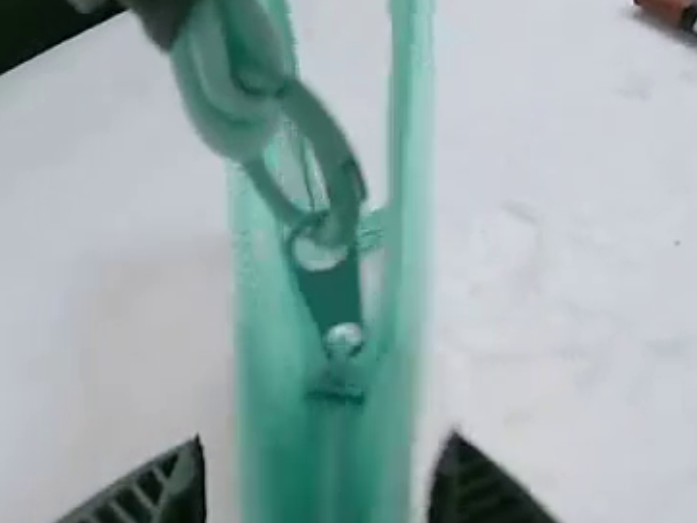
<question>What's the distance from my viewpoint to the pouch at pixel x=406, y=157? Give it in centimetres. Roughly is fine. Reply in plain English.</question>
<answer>The camera is 32 cm from the pouch at pixel x=406, y=157.</answer>
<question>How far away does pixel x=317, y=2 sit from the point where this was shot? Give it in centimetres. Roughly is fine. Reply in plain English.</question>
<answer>Depth: 40 cm.</answer>
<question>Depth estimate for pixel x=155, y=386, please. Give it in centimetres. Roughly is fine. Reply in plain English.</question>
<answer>It's about 28 cm away.</answer>
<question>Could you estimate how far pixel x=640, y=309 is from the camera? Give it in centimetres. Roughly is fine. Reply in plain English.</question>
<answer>Approximately 25 cm.</answer>
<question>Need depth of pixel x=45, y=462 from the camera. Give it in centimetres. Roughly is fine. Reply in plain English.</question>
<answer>I'd say 27 cm.</answer>
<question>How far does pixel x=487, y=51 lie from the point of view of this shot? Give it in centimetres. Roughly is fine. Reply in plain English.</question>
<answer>Looks like 34 cm.</answer>
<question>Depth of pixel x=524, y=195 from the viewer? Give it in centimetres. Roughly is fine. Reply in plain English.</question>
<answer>It's about 29 cm away.</answer>
